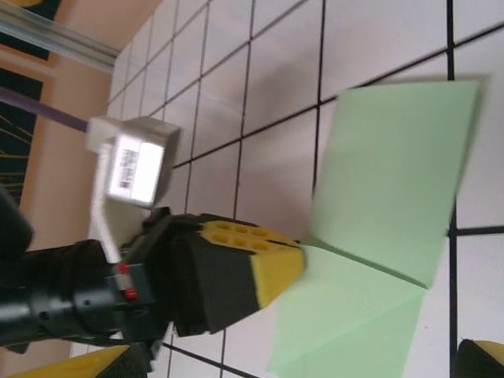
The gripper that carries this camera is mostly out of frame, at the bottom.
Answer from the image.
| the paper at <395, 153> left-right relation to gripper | Right |
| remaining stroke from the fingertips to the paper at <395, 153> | 15 centimetres |
